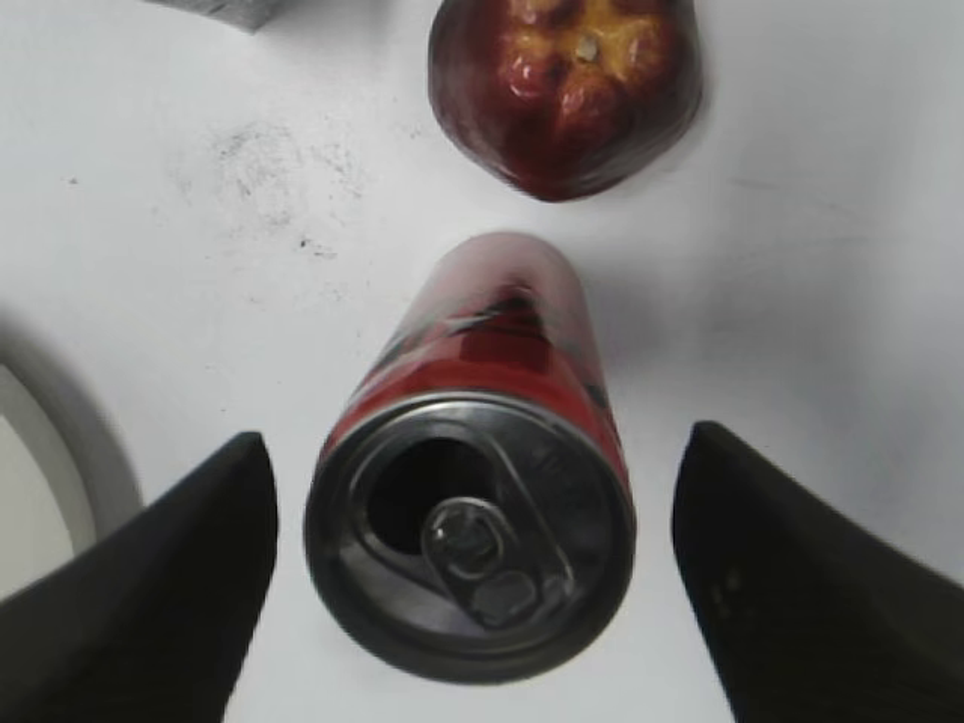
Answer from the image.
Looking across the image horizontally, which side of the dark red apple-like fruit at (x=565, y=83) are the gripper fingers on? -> left
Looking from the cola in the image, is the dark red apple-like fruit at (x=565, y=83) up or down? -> up
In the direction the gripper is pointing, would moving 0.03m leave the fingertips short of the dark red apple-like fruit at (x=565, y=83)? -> yes
